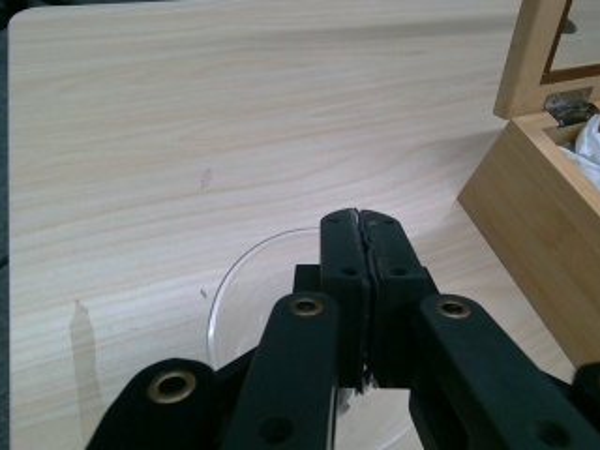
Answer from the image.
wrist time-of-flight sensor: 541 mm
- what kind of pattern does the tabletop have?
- light wood grain
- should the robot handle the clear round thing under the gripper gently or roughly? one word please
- gently
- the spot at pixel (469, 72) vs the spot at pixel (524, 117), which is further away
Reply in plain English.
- The spot at pixel (469, 72), it's more distant.
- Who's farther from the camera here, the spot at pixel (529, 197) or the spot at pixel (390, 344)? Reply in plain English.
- The spot at pixel (529, 197) is further.
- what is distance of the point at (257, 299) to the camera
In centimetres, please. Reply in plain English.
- The camera is 22.7 cm from the point at (257, 299).
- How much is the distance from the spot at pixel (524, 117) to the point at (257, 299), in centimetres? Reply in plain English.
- Just about 18.3 cm.
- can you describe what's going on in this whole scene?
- a black gripper is closed over a clear round container on a pale table. to the right there's an open wooden box with a hinged lid and something white and crinkly inside. the rest of the table is mostly empty apart from a few small marks.
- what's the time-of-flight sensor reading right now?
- 541 mm
